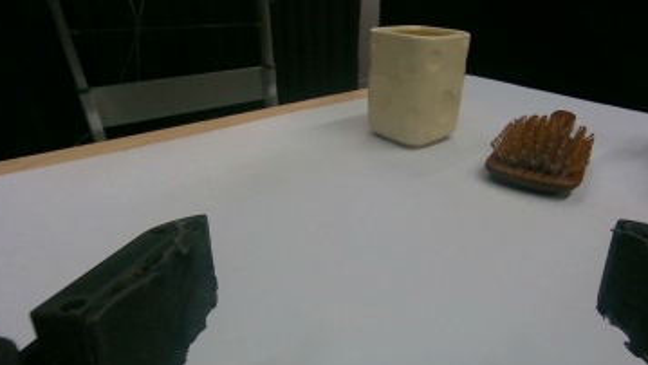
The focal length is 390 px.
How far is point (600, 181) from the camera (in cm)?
36.6
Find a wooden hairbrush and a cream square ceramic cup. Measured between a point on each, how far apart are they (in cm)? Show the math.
Wooden hairbrush: at (540, 152), depth ≈ 34.3 cm
Cream square ceramic cup: at (419, 53), depth ≈ 36.1 cm
Offset across the image ≈ 14.1 cm
Depth offset = 36.1 - 34.3 = 1.8 cm
Straight-line distance = √(offset across the image² + depth offset²) = √(14.1² + 1.8²) = 14.2 cm
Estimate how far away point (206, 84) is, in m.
1.686
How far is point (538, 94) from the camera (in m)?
0.646
